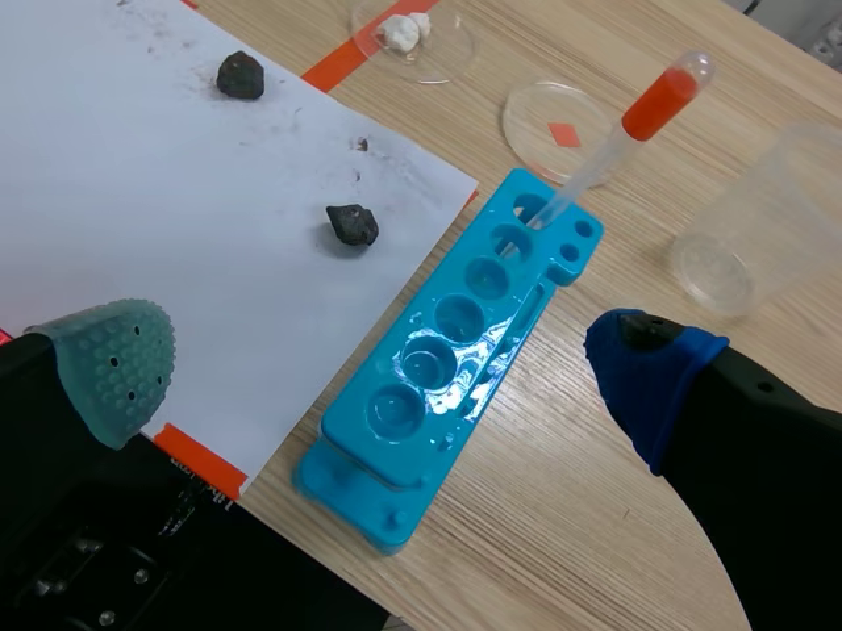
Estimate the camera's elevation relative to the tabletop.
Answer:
9.5 inches
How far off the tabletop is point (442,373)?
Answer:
2.8 inches
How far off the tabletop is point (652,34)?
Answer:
0.0 inches
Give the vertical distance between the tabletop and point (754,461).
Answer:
7.1 inches
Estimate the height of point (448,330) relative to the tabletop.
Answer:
2.7 inches
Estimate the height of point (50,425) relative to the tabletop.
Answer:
5.8 inches
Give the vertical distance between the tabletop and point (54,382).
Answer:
5.9 inches
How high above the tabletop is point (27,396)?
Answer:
6.0 inches
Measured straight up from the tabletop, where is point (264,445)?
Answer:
0.0 inches
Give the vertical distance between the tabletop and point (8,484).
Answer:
5.9 inches
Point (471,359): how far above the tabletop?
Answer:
2.8 inches
